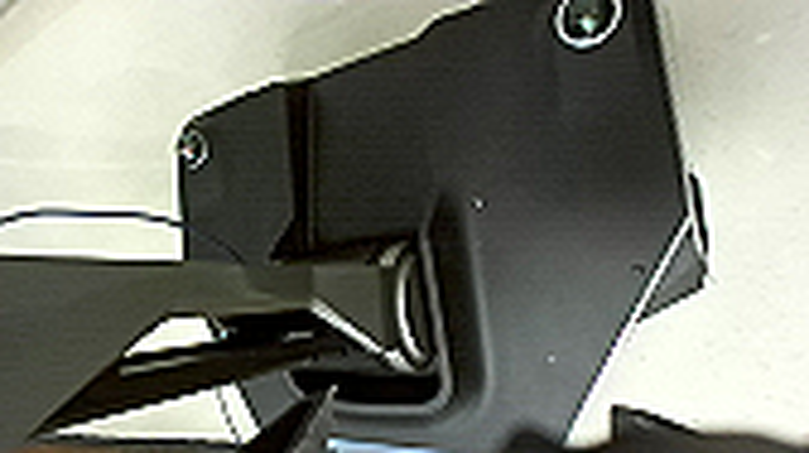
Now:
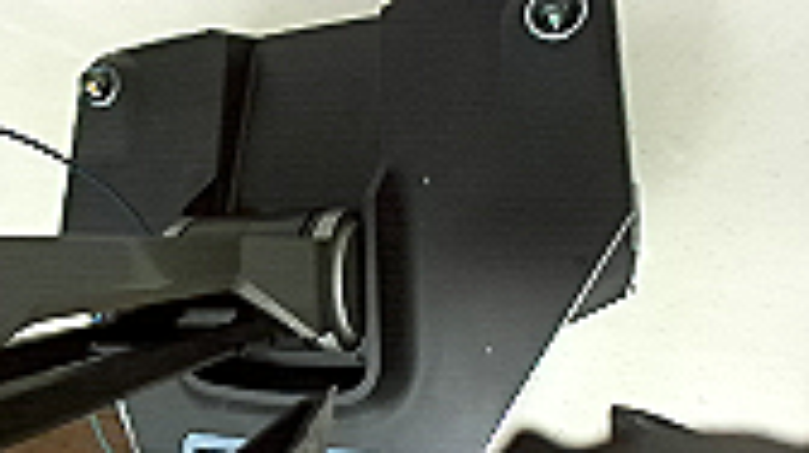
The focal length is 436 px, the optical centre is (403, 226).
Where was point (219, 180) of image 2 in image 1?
[297, 221]
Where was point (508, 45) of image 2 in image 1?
[543, 57]
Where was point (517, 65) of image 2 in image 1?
[555, 75]
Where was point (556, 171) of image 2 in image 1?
[606, 179]
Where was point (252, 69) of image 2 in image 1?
[311, 110]
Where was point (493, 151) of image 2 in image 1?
[540, 167]
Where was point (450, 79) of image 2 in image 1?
[489, 100]
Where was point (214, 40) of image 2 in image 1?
[275, 91]
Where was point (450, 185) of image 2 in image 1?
[500, 205]
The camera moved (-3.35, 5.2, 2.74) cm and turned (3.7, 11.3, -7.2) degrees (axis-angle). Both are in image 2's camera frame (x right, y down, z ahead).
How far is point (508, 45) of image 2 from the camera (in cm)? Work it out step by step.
Same point in image 1: (543, 57)
Lens distortion: small
Corrected for the turn = (543, 57) rotated by (-3.7, -11.3, 7.2) degrees = (468, 108)
Parallax in y = 108 − 45 = 63 px
Pixels from centre = 108 − 226 = -118 px
Depth = (focal length × move down − pixels from centre × move ahead) / parallax = (436 × 5.2 − (-118) × 2.74) / 63 = (2267.2 − (-323.32)) / 63 = 2590.52 / 63 = 41.1 cm
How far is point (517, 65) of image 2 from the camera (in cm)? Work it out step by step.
Same point in image 1: (555, 75)
Lens distortion: small
Corrected for the turn = (555, 75) rotated by (-3.7, -11.3, 7.2) degrees = (477, 126)
Parallax in y = 126 − 65 = 61 px
Pixels from centre = 126 − 226 = -100 px
Depth = (focal length × move down − pixels from centre × move ahead) / parallax = (436 × 5.2 − (-100) × 2.74) / 61 = (2267.2 − (-274)) / 61 = 2541.2 / 61 = 41.7 cm
